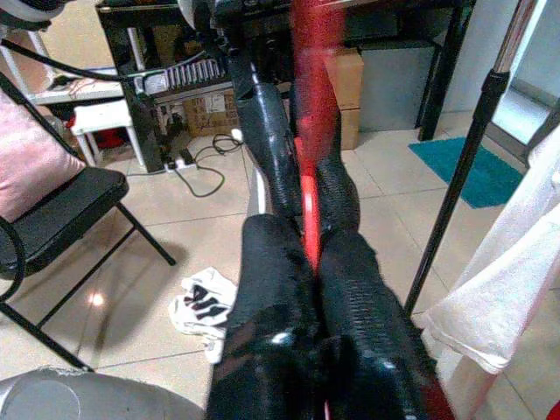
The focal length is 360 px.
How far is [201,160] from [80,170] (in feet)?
2.52

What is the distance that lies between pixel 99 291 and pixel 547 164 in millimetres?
1191

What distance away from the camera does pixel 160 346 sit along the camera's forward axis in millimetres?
970

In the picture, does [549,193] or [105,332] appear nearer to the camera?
[549,193]

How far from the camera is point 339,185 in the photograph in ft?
0.32

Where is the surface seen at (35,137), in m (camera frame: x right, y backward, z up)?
(-0.617, -0.889, 0.169)

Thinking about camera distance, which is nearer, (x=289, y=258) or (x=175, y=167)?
(x=289, y=258)

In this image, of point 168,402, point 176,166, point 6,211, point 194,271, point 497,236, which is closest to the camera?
point 168,402

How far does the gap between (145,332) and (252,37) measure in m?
1.05

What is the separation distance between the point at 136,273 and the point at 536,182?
1113mm

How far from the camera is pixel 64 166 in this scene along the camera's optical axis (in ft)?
3.04

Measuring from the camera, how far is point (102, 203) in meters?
0.88

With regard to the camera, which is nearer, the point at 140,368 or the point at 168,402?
the point at 168,402

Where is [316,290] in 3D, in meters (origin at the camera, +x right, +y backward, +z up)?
(0.007, -0.068, -0.017)

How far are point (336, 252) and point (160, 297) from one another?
3.683 ft

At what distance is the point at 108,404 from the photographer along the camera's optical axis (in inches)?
10.86

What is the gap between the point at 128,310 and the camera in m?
1.07

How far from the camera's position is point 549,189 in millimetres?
460

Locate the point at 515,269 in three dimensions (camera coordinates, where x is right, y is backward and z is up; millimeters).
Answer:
(286, -421, -79)

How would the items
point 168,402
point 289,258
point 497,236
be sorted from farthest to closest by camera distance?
point 497,236, point 168,402, point 289,258

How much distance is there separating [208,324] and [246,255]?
3.228 ft

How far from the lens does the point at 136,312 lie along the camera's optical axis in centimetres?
105.6

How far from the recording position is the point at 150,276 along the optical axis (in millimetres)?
1160
